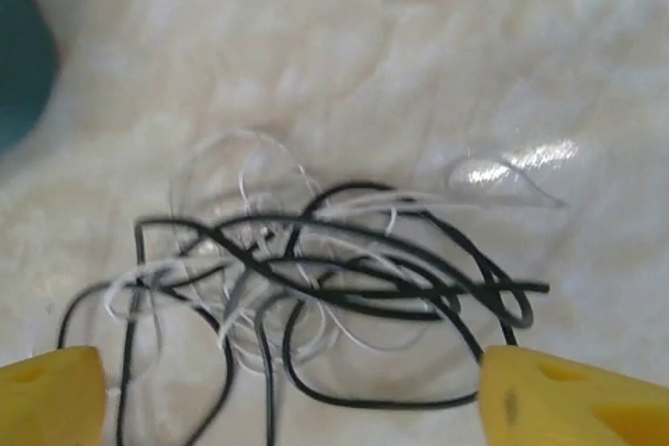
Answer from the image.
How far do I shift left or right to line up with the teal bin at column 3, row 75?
For the fingers to line up with the teal bin at column 3, row 75, the hand should shift 10.3 cm to the left.
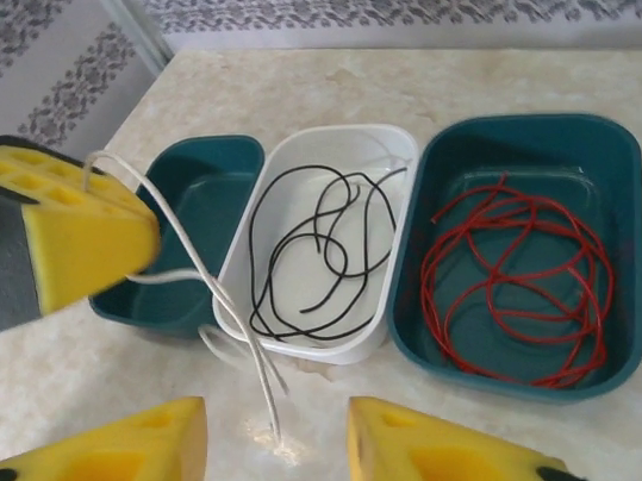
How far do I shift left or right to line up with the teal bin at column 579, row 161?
For the fingers to line up with the teal bin at column 579, row 161, the hand should shift 27.3 cm to the right.
